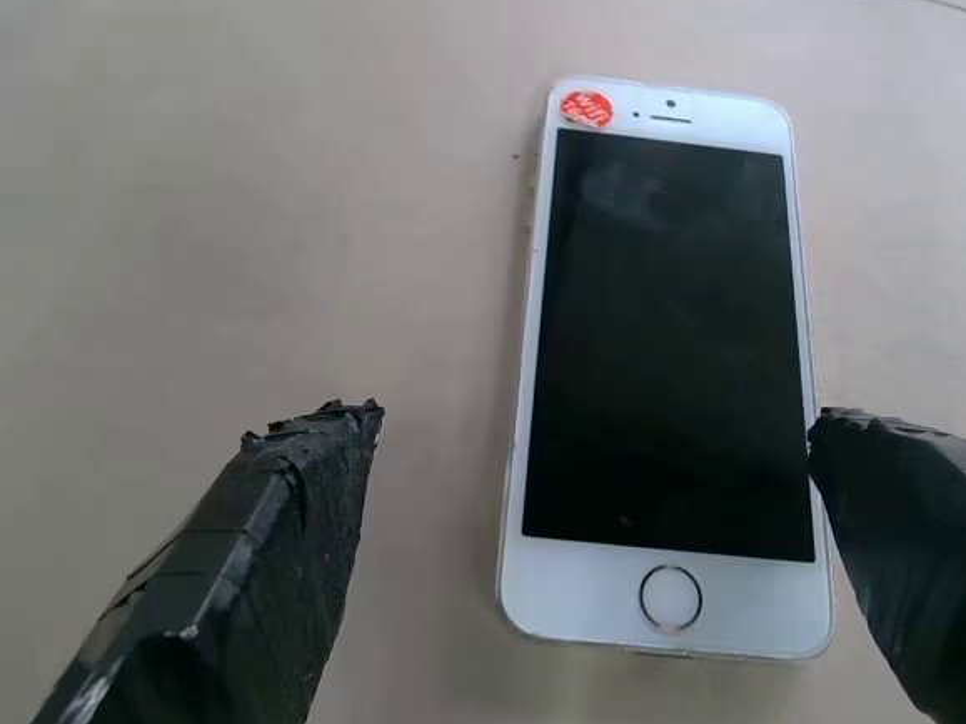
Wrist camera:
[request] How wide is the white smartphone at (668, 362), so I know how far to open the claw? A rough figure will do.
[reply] 5 centimeters
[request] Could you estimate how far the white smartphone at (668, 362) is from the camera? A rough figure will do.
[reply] 12 centimeters
